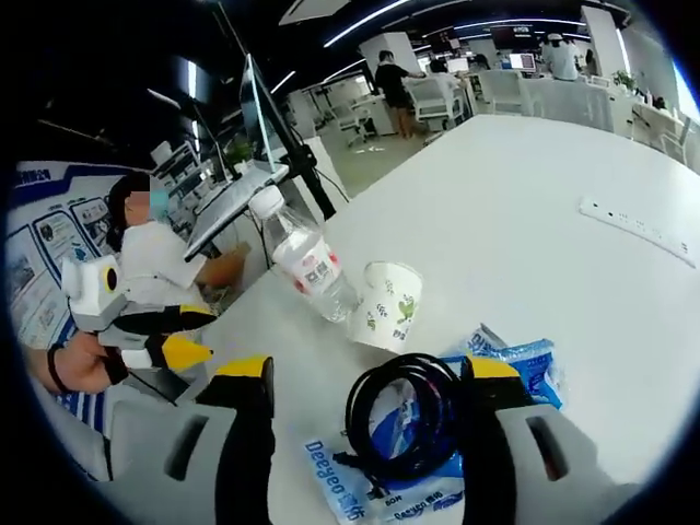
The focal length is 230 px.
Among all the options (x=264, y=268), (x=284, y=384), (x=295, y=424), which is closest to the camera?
(x=295, y=424)

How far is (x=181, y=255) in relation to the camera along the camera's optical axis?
0.511 metres

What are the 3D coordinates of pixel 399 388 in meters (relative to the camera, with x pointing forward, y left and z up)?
(0.171, -0.033, -0.113)

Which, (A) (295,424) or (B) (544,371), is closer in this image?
(B) (544,371)

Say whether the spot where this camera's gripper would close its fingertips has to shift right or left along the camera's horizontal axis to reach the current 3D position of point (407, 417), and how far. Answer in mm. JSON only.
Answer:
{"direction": "right", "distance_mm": 22}

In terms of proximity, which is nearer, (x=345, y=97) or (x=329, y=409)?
(x=329, y=409)

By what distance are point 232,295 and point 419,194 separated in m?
0.667

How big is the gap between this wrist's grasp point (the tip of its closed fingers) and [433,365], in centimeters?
6.6

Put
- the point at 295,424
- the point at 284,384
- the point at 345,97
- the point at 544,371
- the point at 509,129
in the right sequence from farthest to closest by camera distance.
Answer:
the point at 345,97 → the point at 509,129 → the point at 284,384 → the point at 295,424 → the point at 544,371

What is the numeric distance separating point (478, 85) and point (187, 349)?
5713mm

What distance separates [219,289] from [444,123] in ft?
9.948

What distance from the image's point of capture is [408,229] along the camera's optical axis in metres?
0.365

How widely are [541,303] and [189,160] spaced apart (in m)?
5.259

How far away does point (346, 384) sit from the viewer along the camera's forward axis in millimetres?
215

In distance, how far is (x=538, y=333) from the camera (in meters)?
0.167

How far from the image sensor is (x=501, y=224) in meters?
0.290

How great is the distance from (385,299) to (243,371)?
0.467ft

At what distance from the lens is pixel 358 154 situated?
355.6 cm

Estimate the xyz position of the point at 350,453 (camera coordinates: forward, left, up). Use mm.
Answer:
(147, 9, -174)

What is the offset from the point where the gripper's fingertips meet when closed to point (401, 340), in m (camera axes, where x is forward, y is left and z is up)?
(0.068, -0.025, -0.021)

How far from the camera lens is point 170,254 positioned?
1.560ft

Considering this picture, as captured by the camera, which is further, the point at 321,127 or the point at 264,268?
the point at 321,127

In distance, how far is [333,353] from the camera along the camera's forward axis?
0.249 m

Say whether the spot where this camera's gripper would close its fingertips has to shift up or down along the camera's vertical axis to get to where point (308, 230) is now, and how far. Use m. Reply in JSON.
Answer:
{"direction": "up", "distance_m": 0.080}

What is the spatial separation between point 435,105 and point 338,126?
99.28 inches

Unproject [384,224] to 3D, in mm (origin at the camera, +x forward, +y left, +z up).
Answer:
(399, -41, 54)

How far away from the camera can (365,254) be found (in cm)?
36.1
